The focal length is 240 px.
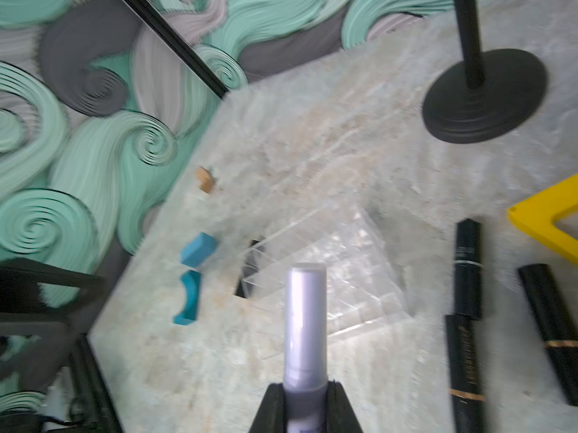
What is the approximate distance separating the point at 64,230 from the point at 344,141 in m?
0.629

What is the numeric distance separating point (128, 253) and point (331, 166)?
0.595 metres

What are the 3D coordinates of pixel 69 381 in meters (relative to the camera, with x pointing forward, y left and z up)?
(0.477, 0.406, -0.285)

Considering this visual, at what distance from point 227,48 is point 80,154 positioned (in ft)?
1.376

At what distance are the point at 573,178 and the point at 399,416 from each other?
0.676 ft

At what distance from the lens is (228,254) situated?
0.372 metres

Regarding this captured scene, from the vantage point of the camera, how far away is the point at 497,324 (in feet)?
0.553

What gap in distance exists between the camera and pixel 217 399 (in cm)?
30.2

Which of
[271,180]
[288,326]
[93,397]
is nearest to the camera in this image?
[288,326]

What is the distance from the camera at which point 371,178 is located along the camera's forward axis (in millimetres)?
267

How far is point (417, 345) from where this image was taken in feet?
0.638

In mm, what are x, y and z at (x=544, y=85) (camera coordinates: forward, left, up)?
(193, -218, 104)

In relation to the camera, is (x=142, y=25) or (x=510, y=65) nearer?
(x=510, y=65)

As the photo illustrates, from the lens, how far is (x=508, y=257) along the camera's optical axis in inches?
6.90

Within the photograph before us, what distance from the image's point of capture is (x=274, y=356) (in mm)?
272

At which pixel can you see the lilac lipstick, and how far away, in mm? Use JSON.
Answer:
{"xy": [305, 326], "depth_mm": 84}

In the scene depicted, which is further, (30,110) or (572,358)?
(30,110)

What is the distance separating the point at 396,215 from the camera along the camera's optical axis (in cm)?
23.6
